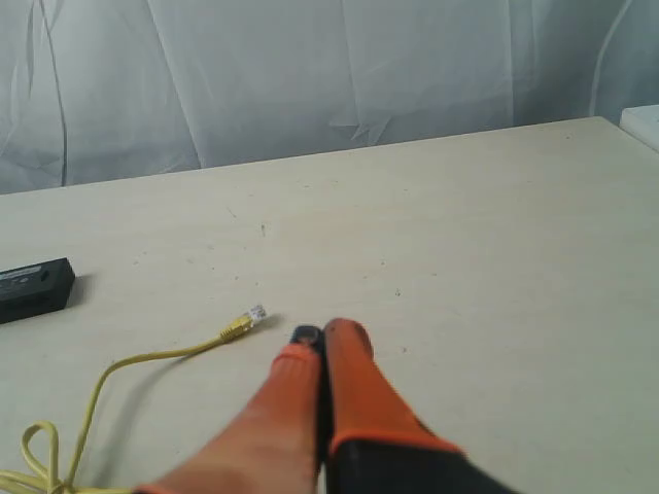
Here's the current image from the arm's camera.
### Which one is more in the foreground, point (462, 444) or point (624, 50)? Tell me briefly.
It's point (462, 444).

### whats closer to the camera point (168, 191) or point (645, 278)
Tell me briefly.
The closer one is point (645, 278).

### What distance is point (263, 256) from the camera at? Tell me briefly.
About 49.3 centimetres from the camera.

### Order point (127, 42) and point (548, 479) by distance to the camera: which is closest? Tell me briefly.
Point (548, 479).

